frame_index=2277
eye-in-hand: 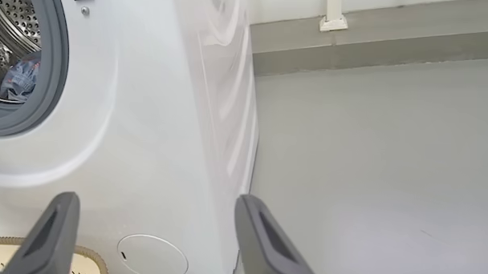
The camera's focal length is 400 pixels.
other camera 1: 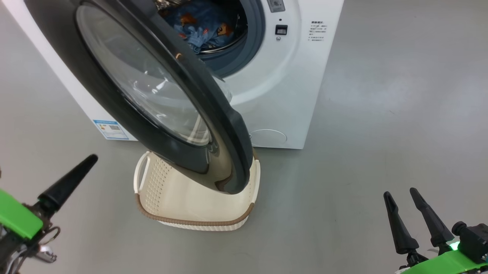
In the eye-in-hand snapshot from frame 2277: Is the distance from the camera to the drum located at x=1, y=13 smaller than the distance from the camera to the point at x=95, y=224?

No.

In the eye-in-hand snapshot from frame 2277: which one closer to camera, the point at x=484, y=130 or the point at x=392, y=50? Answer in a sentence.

In the depth comparison of the point at x=484, y=130 and the point at x=392, y=50, the closer one is the point at x=484, y=130.

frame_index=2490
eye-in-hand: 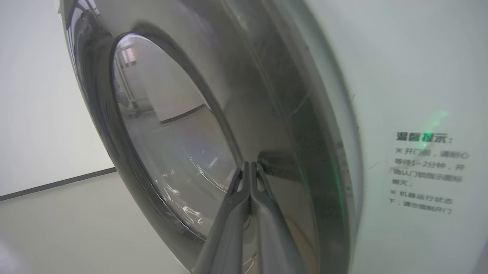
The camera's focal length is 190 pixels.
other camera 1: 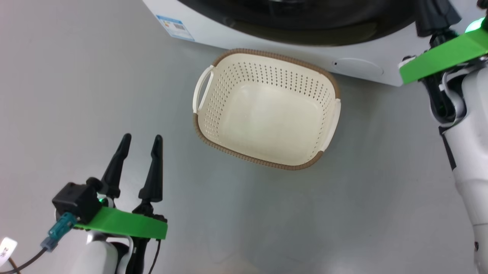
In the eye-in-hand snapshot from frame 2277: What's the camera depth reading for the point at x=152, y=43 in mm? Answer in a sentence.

The camera is separated from the point at x=152, y=43 by 347 mm.

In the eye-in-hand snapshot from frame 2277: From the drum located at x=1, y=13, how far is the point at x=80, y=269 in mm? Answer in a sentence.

Measured in 3D, the distance from the drum located at x=1, y=13 to the point at x=80, y=269 is 474 mm.

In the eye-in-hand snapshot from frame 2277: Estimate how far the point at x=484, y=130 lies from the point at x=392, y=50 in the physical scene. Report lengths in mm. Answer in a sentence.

Between the point at x=392, y=50 and the point at x=484, y=130, the distance is 314 mm.

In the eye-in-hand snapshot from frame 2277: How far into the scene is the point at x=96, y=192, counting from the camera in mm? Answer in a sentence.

The point at x=96, y=192 appears at a camera distance of 465 mm.

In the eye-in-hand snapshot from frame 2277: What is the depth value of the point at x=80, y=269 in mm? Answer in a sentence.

The depth at the point at x=80, y=269 is 488 mm.

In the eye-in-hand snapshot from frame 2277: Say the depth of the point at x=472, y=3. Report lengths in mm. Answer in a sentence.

As far as I can tell, the point at x=472, y=3 is 1171 mm from the camera.

